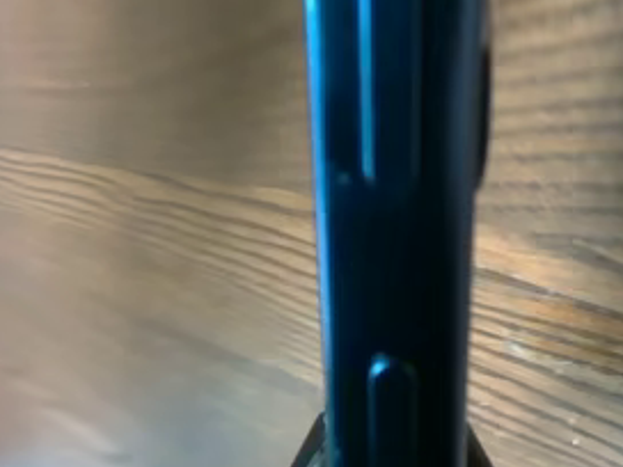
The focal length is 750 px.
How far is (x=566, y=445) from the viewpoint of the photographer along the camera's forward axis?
0.647 feet

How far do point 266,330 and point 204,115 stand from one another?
3.60 inches

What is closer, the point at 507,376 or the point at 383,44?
the point at 383,44

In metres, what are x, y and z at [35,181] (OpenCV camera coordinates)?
(-0.166, -0.032, 0.480)

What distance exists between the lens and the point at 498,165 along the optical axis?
0.198m

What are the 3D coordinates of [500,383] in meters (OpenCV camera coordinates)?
(0.055, 0.043, 0.212)

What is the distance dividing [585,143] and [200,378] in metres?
0.230

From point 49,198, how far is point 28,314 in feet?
0.333

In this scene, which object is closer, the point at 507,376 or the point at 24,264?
the point at 507,376

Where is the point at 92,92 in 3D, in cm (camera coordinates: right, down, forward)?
(-11.0, -7.3, 39.6)

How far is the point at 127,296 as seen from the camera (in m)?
0.402

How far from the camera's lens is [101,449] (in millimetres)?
464

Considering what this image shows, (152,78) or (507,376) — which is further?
(152,78)

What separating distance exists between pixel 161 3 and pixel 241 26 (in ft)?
0.205

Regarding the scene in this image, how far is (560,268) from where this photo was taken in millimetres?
189

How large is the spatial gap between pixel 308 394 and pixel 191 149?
115mm

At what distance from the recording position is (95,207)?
0.415 m

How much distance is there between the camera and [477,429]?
0.732 feet

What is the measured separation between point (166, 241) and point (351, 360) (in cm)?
30.8

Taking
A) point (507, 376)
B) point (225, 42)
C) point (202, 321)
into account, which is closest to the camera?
point (507, 376)

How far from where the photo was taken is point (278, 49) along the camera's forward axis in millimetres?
268

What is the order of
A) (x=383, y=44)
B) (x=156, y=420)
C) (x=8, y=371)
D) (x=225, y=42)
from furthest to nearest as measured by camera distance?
1. (x=8, y=371)
2. (x=156, y=420)
3. (x=225, y=42)
4. (x=383, y=44)

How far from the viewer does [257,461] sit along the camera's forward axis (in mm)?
327
